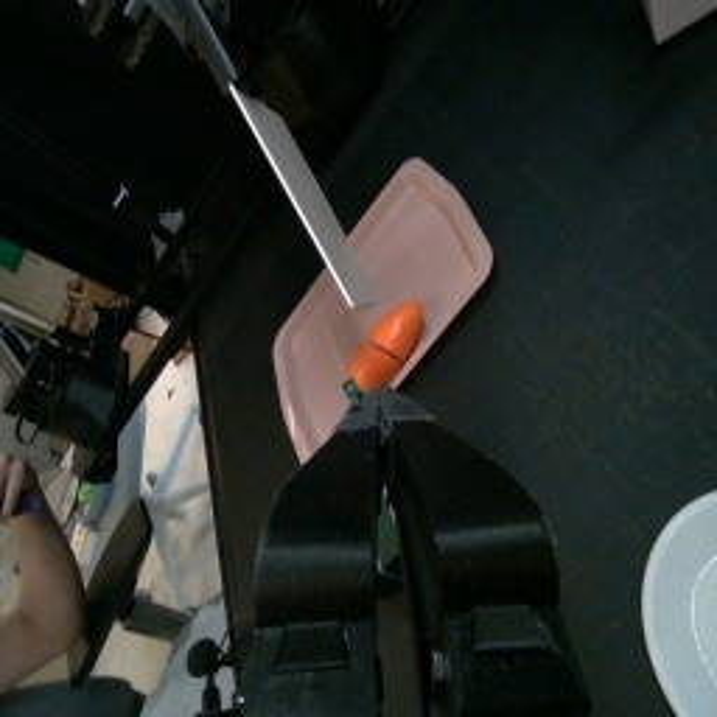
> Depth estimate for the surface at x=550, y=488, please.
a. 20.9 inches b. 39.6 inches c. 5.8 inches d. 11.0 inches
d
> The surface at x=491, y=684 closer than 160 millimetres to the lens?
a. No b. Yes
b
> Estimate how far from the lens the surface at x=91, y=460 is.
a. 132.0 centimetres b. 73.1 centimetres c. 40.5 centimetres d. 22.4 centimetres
b
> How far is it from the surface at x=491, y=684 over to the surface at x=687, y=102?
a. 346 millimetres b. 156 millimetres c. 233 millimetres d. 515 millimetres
a
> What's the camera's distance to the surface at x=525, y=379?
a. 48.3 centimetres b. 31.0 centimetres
b
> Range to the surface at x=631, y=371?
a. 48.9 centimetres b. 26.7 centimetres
b
